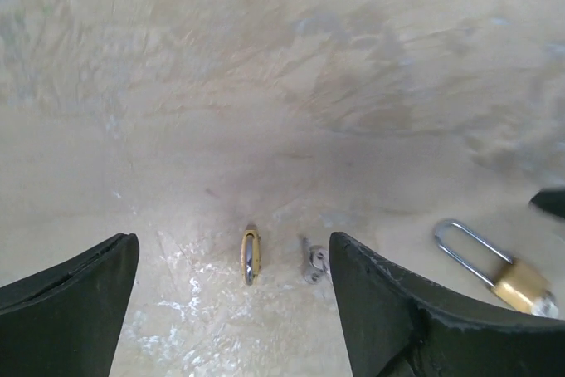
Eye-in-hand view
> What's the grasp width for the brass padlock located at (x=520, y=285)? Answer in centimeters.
Approximately 2.7 cm.
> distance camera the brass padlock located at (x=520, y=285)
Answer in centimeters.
Approximately 24.7 cm.
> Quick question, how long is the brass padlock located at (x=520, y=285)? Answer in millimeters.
Approximately 106 mm.
